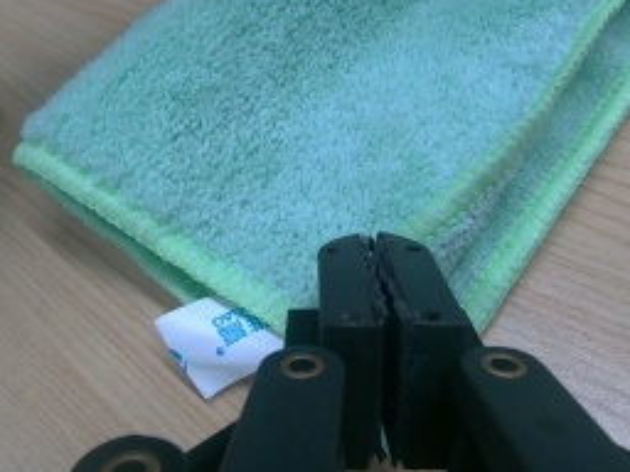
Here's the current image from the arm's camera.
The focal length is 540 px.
Kindly provide the distance between the towel seen at column 358, row 102 and the white label seen at column 215, row 345. Answer: 3.1 inches.
What depth would a depth sensor at the camera report for the white label seen at column 215, row 345? Answer: 3.8 inches.
Which is nearer in depth, the towel seen at column 358, row 102 or the spot at pixel column 338, row 409? Answer: The spot at pixel column 338, row 409.
Please compare the spot at pixel column 190, row 330 and the spot at pixel column 362, row 15 and say which is nearer to the camera. Answer: The spot at pixel column 190, row 330.
Next, the distance between the spot at pixel column 362, row 15 and the spot at pixel column 338, row 409. Answer: 5.4 inches.
